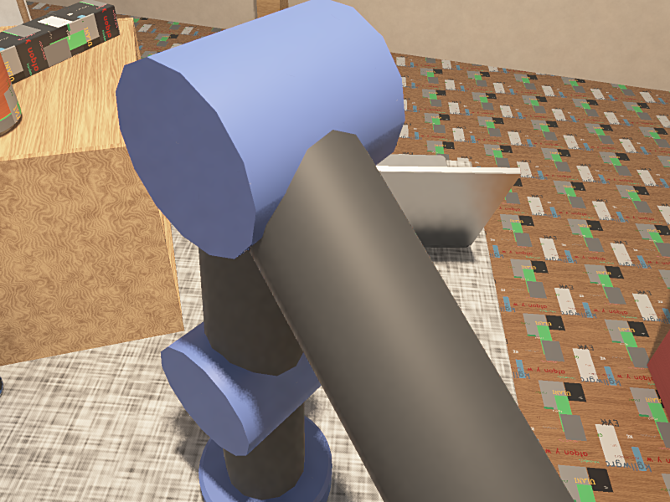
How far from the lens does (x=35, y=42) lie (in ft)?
2.066

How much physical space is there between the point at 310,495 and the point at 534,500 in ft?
1.130

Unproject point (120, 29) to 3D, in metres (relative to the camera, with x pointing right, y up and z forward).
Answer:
(-0.279, 0.288, 0.746)

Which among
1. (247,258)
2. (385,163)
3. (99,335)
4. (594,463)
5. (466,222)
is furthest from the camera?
(594,463)

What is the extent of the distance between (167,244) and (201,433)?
0.312 metres

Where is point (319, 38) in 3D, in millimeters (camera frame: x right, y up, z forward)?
(-7, 98, 266)

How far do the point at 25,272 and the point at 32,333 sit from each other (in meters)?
0.094

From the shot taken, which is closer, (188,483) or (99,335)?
(188,483)

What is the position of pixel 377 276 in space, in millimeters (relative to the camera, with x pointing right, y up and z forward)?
(18, -11, 243)

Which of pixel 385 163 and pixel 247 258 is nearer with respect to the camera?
pixel 247 258

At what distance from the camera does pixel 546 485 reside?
0.237 meters

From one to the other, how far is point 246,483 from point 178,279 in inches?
13.72

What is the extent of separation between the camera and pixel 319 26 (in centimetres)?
27.1

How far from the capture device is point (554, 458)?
1.586 meters

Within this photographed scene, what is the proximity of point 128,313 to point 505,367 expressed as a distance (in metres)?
0.454

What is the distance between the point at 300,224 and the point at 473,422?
0.109 m

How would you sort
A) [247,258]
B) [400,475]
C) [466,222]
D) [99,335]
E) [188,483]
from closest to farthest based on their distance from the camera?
[400,475], [247,258], [188,483], [99,335], [466,222]

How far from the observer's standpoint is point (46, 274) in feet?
1.987

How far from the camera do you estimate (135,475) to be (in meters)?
0.579

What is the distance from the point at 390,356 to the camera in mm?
237

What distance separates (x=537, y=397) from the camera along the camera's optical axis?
5.687 feet

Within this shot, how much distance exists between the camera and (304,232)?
24.7 cm
